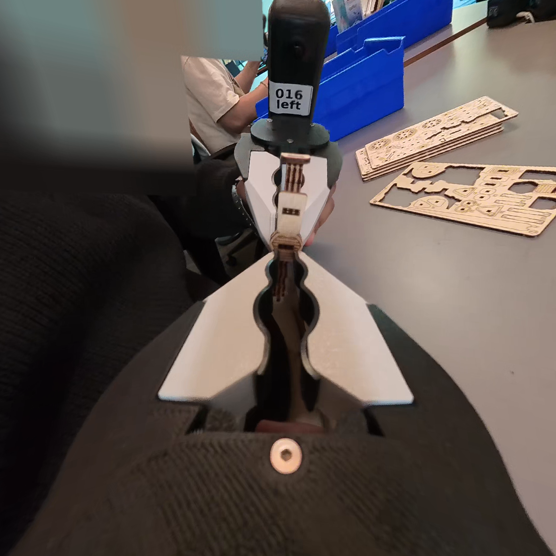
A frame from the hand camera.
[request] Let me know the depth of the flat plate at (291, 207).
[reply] 14.0 cm
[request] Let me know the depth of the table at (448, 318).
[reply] 18.4 cm
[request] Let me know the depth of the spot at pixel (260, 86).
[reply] 99.3 cm
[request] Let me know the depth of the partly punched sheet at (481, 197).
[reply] 24.3 cm
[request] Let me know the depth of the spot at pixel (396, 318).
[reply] 20.2 cm
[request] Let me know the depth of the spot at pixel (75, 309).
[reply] 19.0 cm
